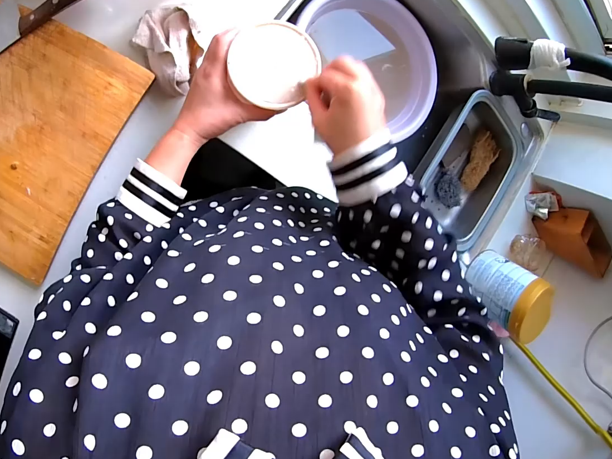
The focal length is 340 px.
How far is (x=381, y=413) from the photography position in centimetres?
18.8

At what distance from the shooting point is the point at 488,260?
66.5cm

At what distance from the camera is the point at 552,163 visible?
661mm

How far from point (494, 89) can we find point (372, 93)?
52.6cm

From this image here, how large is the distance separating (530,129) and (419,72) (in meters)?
0.320

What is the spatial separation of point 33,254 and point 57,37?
310 mm

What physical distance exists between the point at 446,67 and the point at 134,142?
68.5 cm

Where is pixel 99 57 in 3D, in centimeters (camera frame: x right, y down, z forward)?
(-24.7, -22.7, 33.6)

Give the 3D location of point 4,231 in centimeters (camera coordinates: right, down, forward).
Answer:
(-42.0, -0.5, 34.3)

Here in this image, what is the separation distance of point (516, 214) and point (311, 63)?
64.6 centimetres

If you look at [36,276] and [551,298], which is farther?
[551,298]

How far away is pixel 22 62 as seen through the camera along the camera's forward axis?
0.294 m

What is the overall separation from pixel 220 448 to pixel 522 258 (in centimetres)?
76.9

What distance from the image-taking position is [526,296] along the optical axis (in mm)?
532

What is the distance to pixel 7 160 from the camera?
1.049 feet

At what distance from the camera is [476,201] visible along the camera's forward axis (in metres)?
0.773

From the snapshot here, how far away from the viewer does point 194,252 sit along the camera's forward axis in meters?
0.250

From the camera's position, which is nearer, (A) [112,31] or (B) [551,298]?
(A) [112,31]

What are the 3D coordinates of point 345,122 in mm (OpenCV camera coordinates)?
(37, -95, 294)

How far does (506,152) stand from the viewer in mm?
728
